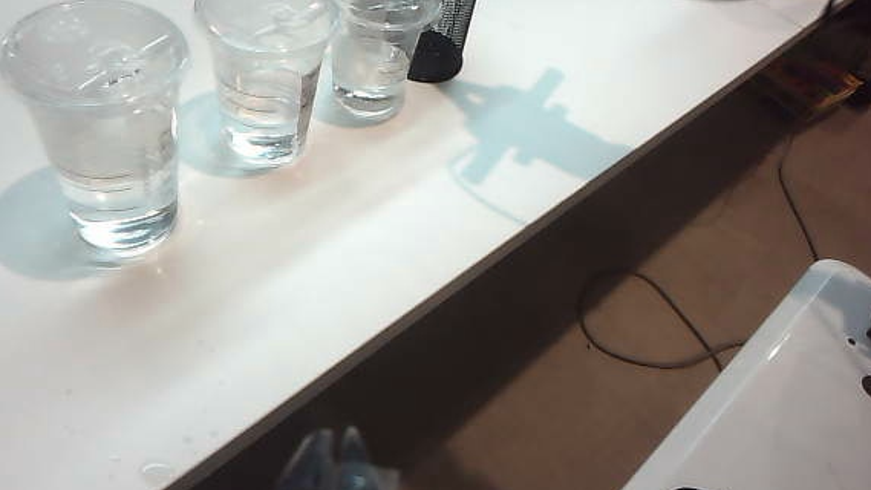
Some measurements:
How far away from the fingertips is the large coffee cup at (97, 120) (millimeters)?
315 mm
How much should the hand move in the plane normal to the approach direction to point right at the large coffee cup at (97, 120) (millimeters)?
left 153 mm / down 68 mm
